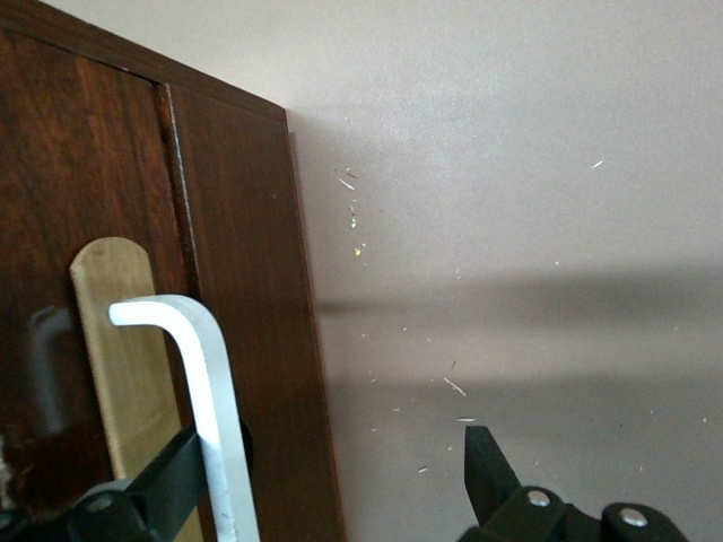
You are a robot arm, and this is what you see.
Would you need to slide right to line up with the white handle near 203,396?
no
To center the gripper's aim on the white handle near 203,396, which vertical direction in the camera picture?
up
